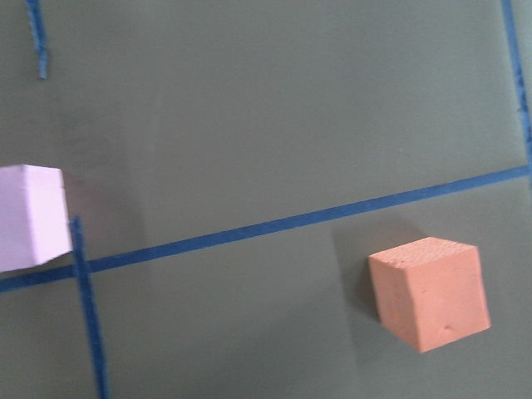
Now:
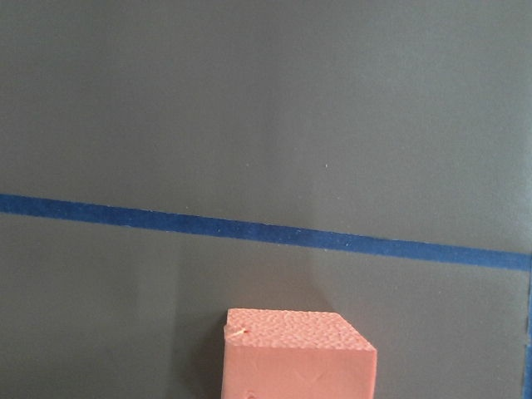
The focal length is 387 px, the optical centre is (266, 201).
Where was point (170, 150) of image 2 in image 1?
[309, 172]
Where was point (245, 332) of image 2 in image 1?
[403, 262]
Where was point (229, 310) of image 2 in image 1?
[371, 256]
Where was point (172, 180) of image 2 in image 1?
[315, 190]
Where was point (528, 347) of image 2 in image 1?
out of view
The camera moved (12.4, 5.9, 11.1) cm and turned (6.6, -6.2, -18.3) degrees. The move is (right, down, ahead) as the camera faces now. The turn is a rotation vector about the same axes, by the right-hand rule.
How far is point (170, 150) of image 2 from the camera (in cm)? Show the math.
In image 1: (309, 172)
Lens distortion: small
Corrected for the turn = (309, 172) rotated by (-6.6, 6.2, 18.3) degrees = (351, 238)
Disparity in x = 351 - 170 = 181 px
Pixels from centre = 351 - 266 = 85 px
Depth = (focal length * move right - pixels from centre * move ahead) / disparity = (387 * 12.4 - 85 * 11.1) / 181 = (4798.8 - 943.5) / 181 = 3855.3 / 181 = 21.3 cm
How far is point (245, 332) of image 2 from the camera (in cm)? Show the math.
In image 1: (403, 262)
Lens distortion: small
Corrected for the turn = (403, 262) rotated by (-6.6, 6.2, 18.3) degrees = (421, 362)
Disparity in x = 421 - 245 = 176 px
Pixels from centre = 421 - 266 = 155 px
Depth = (focal length * move right - pixels from centre * move ahead) / disparity = (387 * 12.4 - 155 * 11.1) / 176 = (4798.8 - 1720.5) / 176 = 3078.3 / 176 = 17.5 cm
